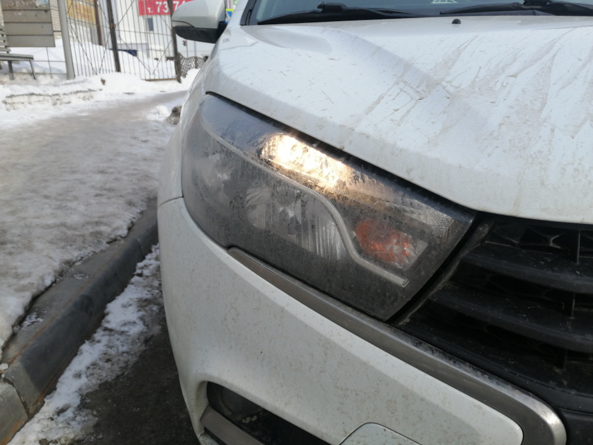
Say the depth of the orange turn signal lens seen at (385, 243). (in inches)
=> Roughly 41.0 in.
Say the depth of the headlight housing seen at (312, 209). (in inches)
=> Roughly 42.4 in.
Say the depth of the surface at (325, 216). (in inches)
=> Roughly 42.1 in.
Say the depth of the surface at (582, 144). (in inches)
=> Roughly 39.6 in.
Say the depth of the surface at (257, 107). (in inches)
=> Roughly 47.6 in.
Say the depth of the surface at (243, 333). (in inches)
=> Roughly 44.2 in.
